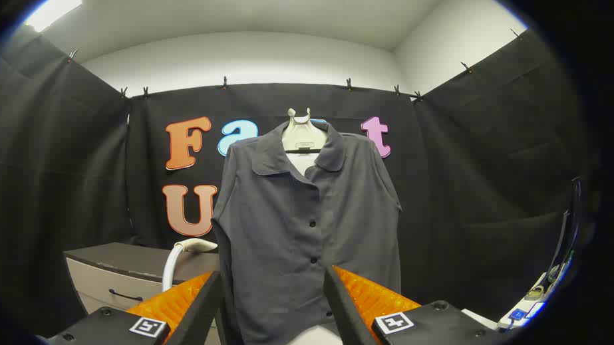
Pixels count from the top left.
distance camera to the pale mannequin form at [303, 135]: 589 millimetres
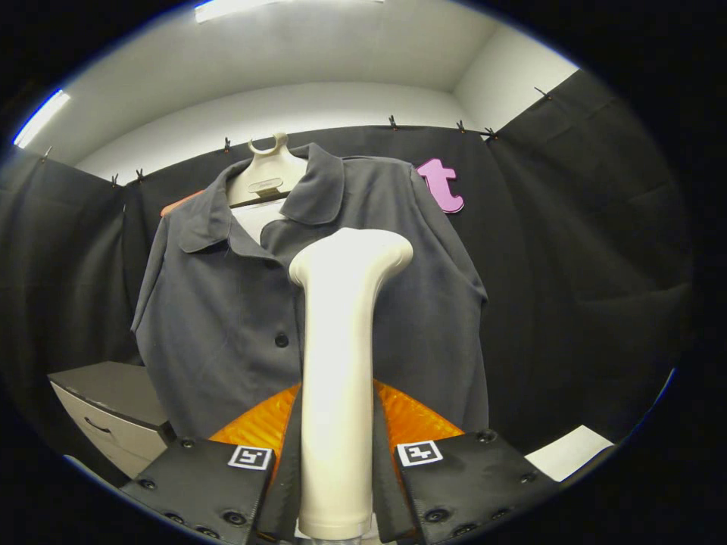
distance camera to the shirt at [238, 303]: 253 millimetres
